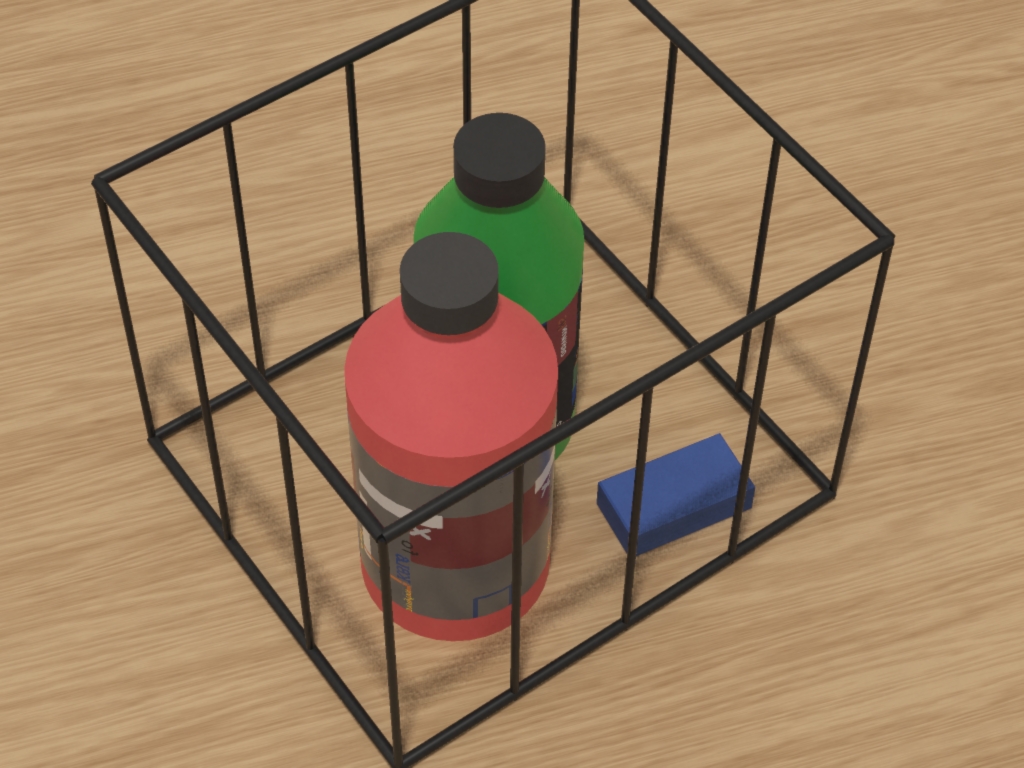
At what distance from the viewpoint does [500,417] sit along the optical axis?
691 millimetres

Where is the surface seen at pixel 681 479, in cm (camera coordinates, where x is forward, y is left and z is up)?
(80.8, -6.2, -3.5)

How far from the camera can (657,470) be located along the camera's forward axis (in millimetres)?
810

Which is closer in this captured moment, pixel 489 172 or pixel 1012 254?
pixel 489 172

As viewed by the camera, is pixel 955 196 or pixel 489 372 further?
pixel 955 196

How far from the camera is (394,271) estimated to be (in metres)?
0.884

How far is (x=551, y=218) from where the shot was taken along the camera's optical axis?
737 millimetres

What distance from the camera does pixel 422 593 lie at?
76.2cm

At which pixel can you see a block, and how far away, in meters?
(676, 494), 0.804 meters

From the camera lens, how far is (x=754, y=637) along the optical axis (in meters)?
0.787

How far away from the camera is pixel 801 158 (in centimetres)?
72.1

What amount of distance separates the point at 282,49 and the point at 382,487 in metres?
0.301

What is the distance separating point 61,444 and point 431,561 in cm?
17.3

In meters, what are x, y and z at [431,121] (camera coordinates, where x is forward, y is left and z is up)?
(0.932, 0.034, 0.110)

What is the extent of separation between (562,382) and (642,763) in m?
0.138

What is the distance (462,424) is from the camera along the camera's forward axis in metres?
0.688

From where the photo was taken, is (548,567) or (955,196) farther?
(955,196)

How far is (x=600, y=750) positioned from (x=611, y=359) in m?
0.168
